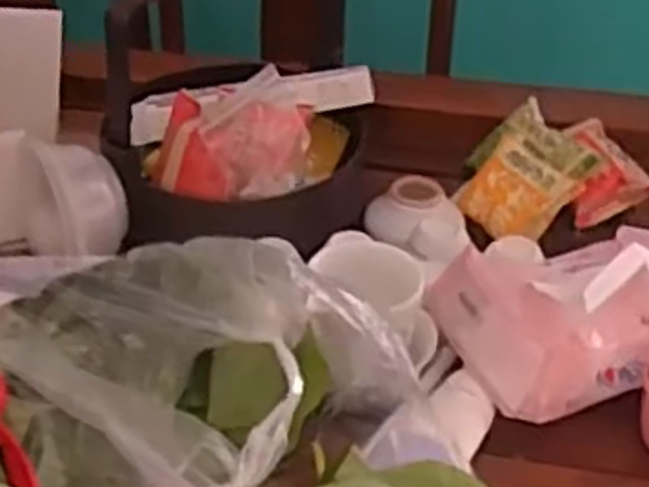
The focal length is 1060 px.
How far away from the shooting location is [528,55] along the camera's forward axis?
5.484 ft

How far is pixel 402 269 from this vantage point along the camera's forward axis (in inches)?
26.14

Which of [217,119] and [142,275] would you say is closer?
[142,275]

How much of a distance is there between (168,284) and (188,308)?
0.03m

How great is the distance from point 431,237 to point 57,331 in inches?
12.35

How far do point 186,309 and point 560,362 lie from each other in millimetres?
260

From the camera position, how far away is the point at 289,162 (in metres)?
0.83

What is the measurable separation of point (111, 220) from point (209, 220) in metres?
0.08

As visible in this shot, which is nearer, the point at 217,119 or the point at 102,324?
the point at 102,324

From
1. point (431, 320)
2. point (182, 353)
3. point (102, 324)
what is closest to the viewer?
point (182, 353)

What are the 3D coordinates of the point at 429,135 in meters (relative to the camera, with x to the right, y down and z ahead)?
(0.099, -0.102, 1.008)

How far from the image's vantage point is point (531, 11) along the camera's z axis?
164.4cm

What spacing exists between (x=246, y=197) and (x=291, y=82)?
119 mm

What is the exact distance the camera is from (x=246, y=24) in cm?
150.5

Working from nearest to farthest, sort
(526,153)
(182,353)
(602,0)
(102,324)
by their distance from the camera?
(182,353) → (102,324) → (526,153) → (602,0)

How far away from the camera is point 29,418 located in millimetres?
530

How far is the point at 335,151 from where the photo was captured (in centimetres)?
87.4

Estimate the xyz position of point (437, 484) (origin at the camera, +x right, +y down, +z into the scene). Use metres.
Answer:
(0.055, 0.117, 0.528)

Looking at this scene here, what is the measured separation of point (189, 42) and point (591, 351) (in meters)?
1.00

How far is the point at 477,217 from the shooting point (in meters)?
0.85

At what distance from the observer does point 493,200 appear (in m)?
0.84

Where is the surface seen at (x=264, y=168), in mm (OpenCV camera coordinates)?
(-46, -57, 804)
